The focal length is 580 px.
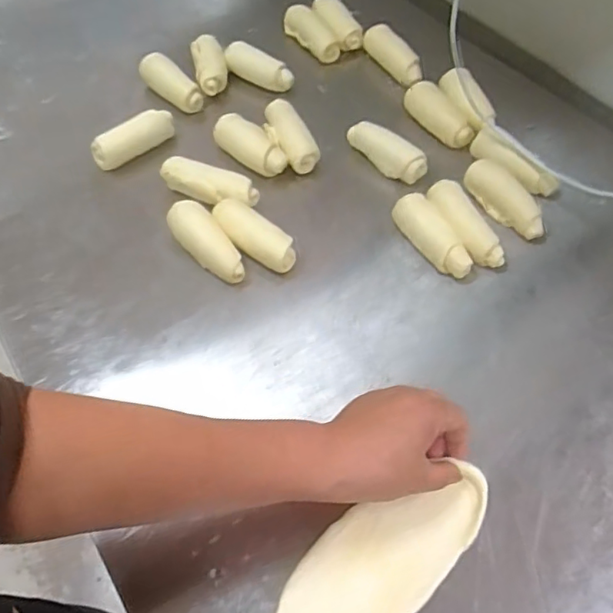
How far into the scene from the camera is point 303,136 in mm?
605

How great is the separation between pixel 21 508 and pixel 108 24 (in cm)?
72.3

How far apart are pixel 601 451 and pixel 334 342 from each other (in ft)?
0.74

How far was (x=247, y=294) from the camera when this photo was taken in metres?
0.53

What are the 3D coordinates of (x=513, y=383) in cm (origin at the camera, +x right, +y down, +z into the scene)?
(17.0, 6.3, 47.0)

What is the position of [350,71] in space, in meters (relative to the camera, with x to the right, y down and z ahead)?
(0.055, -0.295, 0.724)

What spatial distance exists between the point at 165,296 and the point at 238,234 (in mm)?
88

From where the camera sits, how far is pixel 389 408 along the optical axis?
384 millimetres

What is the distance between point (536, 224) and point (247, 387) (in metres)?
0.31

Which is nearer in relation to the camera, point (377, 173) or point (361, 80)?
point (377, 173)

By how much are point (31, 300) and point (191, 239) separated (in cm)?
15.1

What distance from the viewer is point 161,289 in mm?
534

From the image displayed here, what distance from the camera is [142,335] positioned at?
19.71 inches

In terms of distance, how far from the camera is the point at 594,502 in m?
0.42

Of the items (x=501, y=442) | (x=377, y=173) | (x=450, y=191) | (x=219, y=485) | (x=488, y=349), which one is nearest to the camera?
(x=219, y=485)

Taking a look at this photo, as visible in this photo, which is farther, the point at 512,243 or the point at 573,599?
the point at 512,243

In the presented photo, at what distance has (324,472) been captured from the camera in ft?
1.14

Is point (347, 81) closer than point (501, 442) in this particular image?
No

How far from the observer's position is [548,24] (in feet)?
2.30

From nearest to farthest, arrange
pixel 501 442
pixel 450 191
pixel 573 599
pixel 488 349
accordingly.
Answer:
pixel 573 599
pixel 501 442
pixel 488 349
pixel 450 191

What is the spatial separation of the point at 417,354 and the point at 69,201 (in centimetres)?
38.5

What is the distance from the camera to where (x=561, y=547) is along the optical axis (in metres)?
0.40

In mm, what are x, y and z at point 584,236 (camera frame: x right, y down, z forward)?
(277, -70, 572)
